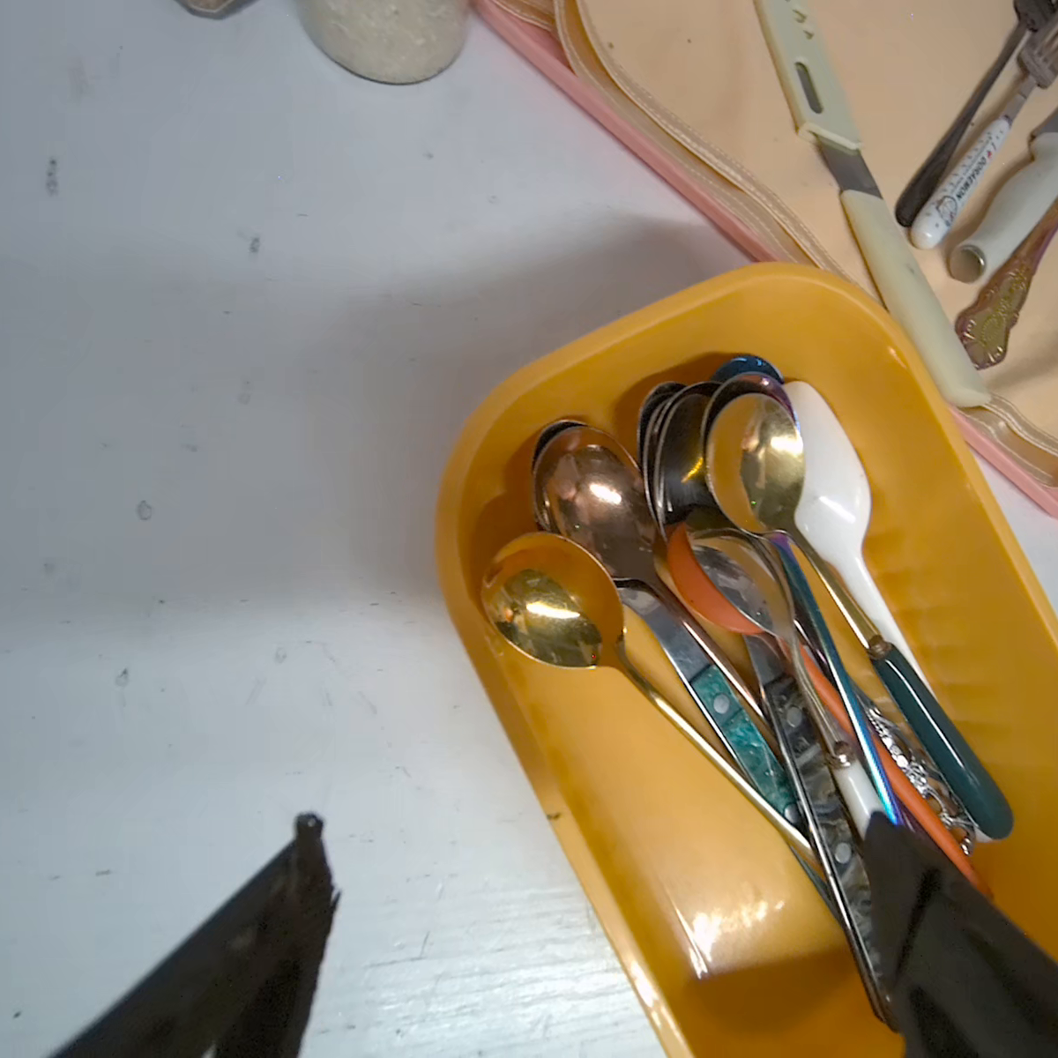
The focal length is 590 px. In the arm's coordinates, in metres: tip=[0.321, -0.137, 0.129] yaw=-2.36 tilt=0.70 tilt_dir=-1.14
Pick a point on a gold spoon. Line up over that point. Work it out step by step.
Gold spoon: pixel (547, 592)
Spot straight below the gripper: (540, 778)
Error right in the picture ≈ 0.007 m
Error up in the picture ≈ 0.044 m
Picture right, in the arm's axes = (cos(yaw), sin(yaw)) = (cos(-2.36), sin(-2.36)) = (-0.710, -0.704)
Picture up, in the arm's axes = (-sin(yaw), cos(yaw)) = (0.704, -0.710)
Move = error right × picture right + error up × picture up = 0.007 × (-0.710, -0.704) + 0.044 × (0.704, -0.710) = (0.026, -0.036) m
New position = tip + move = (0.321, -0.137) + (0.026, -0.036) = (0.347, -0.173) m
Distance to move = √(0.026² + (-0.036)²) = 0.044 m
Lined up before the move (within 0.02 m)? 0.044 ≥ 0.02, so no
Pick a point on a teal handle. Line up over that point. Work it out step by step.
Teal handle: pixel (952, 755)
Spot straight below the gripper: (540, 778)
Error right in the picture ≈ 0.163 m
Error up in the picture ≈ -0.011 m, after correcting for the viewing angle (in raw pixels, the point is above the landing spot)
Picture right, in the arm's axes = (cos(yaw), sin(yaw)) = (cos(-2.36), sin(-2.36)) = (-0.710, -0.704)
Picture up, in the arm's axes = (-sin(yaw), cos(yaw)) = (0.704, -0.710)
Move = error right × picture right + error up × picture up = 0.163 × (-0.710, -0.704) + (-0.011) × (0.704, -0.710) = (-0.123, -0.107) m
New position = tip + move = (0.321, -0.137) + (-0.123, -0.107) = (0.198, -0.244) m
Distance to move = √((-0.123)² + (-0.107)²) = 0.163 m
Lined up before the move (within 0.02 m)? 0.163 ≥ 0.02, so no
